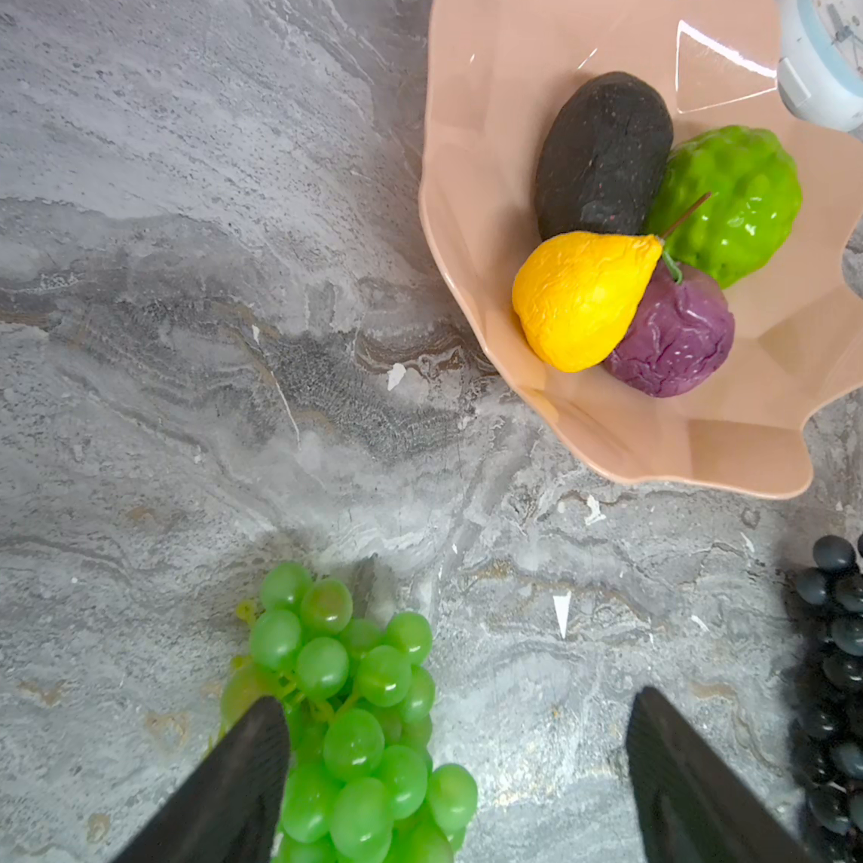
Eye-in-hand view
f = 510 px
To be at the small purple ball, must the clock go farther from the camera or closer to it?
closer
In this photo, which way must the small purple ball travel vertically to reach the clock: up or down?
up
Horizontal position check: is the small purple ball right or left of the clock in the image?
left
